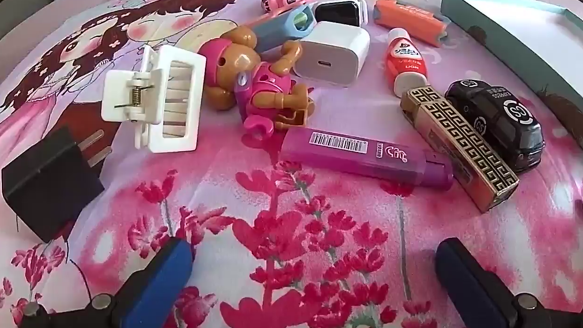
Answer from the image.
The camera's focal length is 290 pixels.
If a card slides sideways across the lens and the black toy car is still visible after the magenta lighter is hidden, which side did the card come from, right or left?
=> Left.
If the robot grabbed the magenta lighter when it meant to grab the black toy car, did it err to the right or left?
=> Left.
